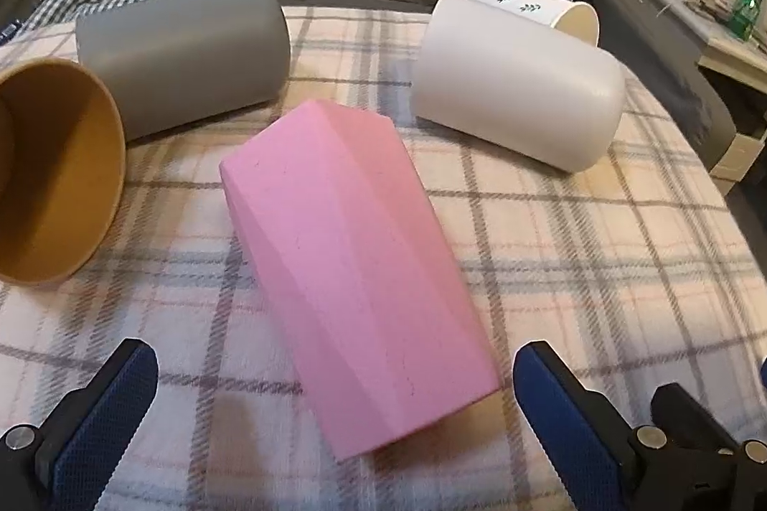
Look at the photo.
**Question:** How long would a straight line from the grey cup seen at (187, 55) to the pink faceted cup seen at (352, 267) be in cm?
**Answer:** 13.8 cm

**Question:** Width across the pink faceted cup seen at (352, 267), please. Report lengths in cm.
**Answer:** 5.3 cm

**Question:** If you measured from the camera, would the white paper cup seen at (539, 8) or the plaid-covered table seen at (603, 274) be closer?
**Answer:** the plaid-covered table

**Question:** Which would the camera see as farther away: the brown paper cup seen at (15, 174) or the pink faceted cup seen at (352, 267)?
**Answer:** the brown paper cup

